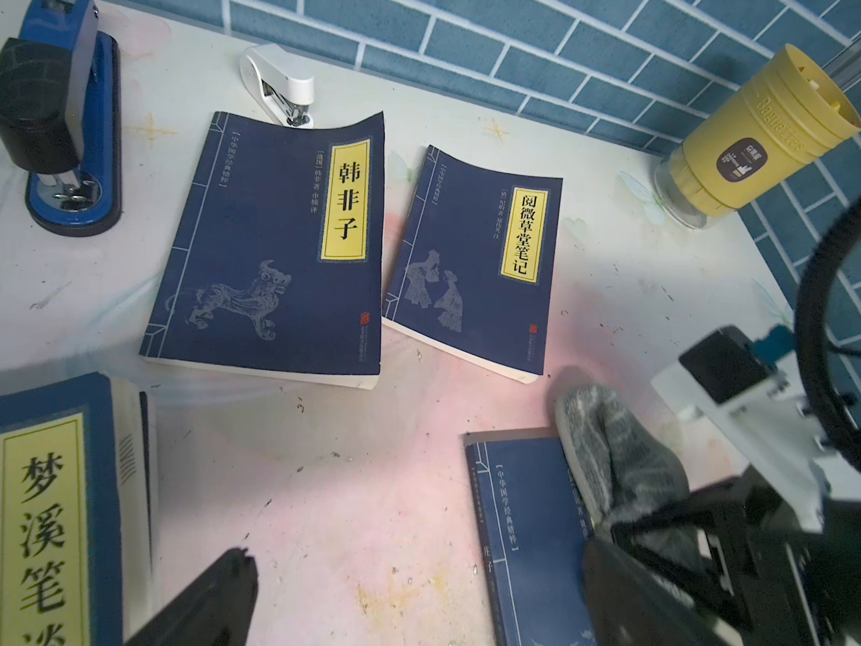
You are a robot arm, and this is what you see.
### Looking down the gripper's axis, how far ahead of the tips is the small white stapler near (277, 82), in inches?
Looks like 9.9 inches.

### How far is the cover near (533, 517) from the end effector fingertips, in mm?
173 millimetres.

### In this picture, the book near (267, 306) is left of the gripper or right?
Confirmed: left.

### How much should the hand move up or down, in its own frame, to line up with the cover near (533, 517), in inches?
In the tool frame, the vertical correction needed to align with the cover near (533, 517) is 4.6 inches down.

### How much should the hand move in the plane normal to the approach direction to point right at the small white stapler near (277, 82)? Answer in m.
It's 0.102 metres left and 0.129 metres up in the gripper's frame.

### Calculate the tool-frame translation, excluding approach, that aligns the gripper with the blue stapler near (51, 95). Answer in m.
To line the gripper up with the blue stapler near (51, 95) in its own frame, it should move 0.173 metres left and 0.110 metres up.

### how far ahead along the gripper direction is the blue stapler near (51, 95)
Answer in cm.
Estimated 14.1 centimetres.

